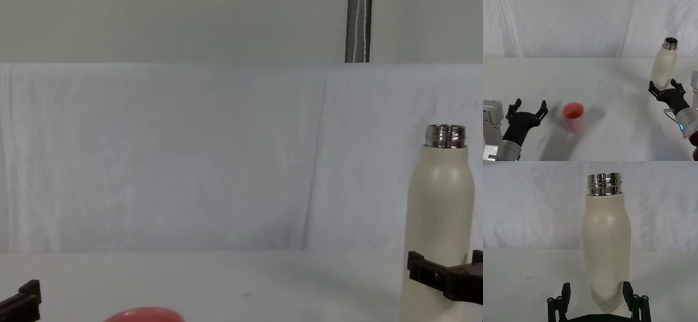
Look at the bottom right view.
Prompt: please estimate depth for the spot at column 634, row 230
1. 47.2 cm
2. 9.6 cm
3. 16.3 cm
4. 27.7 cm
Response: 1. 47.2 cm

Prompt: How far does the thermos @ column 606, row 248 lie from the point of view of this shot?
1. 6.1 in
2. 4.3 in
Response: 1. 6.1 in

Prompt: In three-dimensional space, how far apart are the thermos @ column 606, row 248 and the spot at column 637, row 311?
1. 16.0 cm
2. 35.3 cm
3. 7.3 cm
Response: 3. 7.3 cm

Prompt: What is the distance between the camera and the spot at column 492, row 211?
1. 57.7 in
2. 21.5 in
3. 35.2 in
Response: 2. 21.5 in

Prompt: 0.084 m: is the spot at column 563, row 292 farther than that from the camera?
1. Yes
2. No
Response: 1. Yes

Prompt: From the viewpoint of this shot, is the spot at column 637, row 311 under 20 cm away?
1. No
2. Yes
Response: 2. Yes

